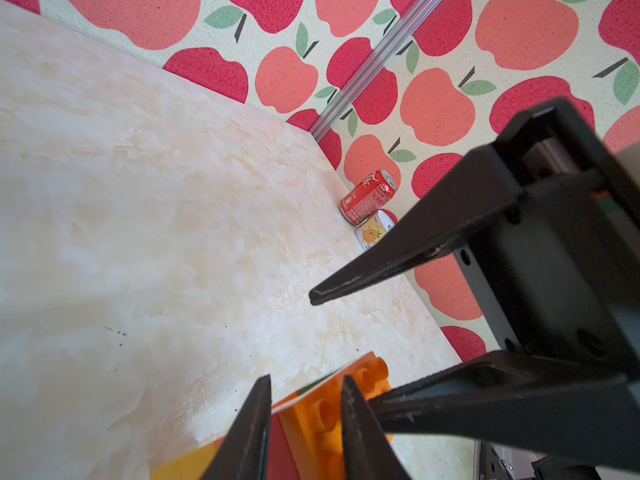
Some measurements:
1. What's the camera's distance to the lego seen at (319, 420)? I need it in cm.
8.9
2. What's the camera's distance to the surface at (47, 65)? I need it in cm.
25.3
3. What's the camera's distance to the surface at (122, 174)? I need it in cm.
25.0
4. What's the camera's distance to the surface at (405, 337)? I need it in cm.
48.8
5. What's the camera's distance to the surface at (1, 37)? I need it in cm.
23.2
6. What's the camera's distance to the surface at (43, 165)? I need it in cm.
20.1
